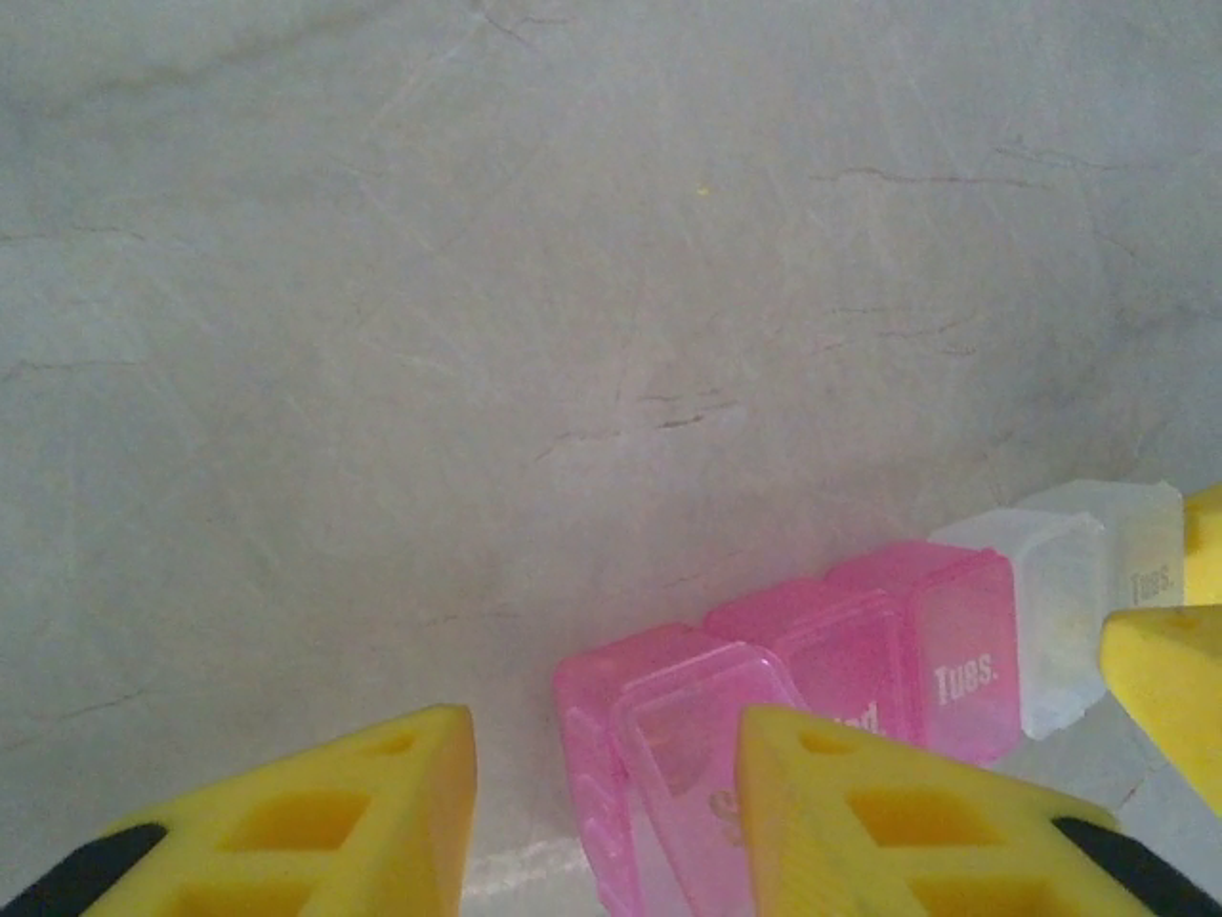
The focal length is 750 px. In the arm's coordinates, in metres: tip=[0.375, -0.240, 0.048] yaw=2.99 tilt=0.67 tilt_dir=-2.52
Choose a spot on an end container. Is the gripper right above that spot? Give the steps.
End container: pixel (669, 765)
Spot straight below the gripper: (520, 688)
Offset right in the picture ≈ 0.012 m
Offset up in the picture ≈ -0.006 m
Picture right, in the arm's axes = (cos(yaw), sin(yaw)) = (cos(2.99), sin(2.99)) = (-0.989, 0.151)
Picture up, in the arm's axes = (-sin(yaw), cos(yaw)) = (-0.151, -0.989)
Move = offset right × picture right + offset up × picture up = 0.012 × (-0.989, 0.151) + (-0.006) × (-0.151, -0.989) = (-0.011, 0.008) m
Target = tip + move = (0.375, -0.240) + (-0.011, 0.008) = (0.364, -0.232) m
Distance to move = √((-0.011)² + 0.008²) = 0.014 m
Lined up (within 0.02 m)? 0.014 < 0.02, so yes
